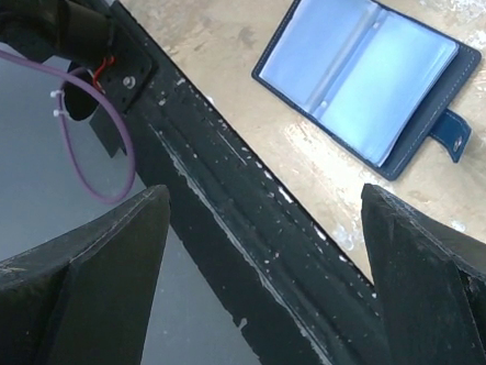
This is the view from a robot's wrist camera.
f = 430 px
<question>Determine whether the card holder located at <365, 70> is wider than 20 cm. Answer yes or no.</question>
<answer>no</answer>
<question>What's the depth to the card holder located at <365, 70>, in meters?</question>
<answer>0.313</answer>
